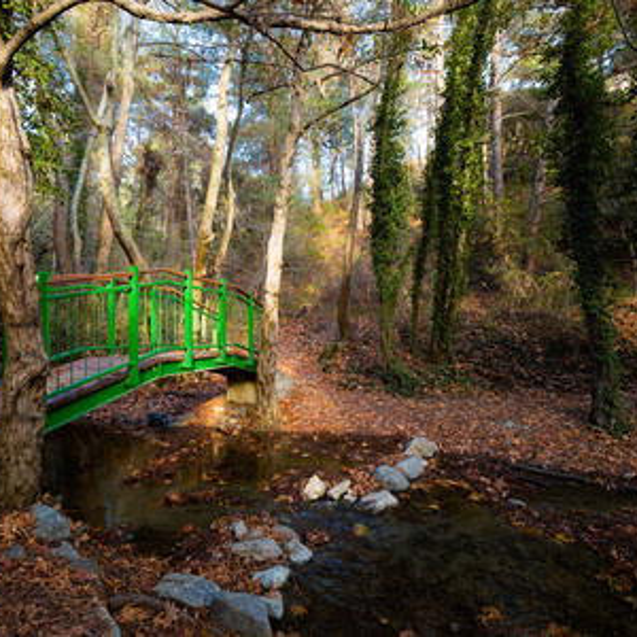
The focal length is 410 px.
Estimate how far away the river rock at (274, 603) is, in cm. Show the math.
Edges: (270, 591), (280, 619)
True size ≈ 23.6 cm
Size in the image = √((280 - 270)² + (619 - 591)²) = 30 px
Depth = focal length × true size / size in the image = 410 × 23.6 / 30 = 322.5 cm
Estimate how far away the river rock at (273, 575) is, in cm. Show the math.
Edges: (255, 581), (289, 568)
True size ≈ 32.3 cm
Size in the image = √((289 - 255)² + (581 - 568)²) = 36 px
Depth = focal length × true size / size in the image = 410 × 32.3 / 36 = 367.9 cm
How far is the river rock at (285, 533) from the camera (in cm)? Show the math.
Edges: (272, 525), (298, 539)
True size ≈ 30.5 cm
Size in the image = √((298 - 272)² + (539 - 525)²) = 30 px
Depth = focal length × true size / size in the image = 410 × 30.5 / 30 = 416.8 cm
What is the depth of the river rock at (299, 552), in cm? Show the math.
Edges: (286, 552), (313, 552)
True size ≈ 26.7 cm
Size in the image = 313 - 286 = 27 px
Depth = focal length × true size / size in the image = 410 × 26.7 / 27 = 405.4 cm
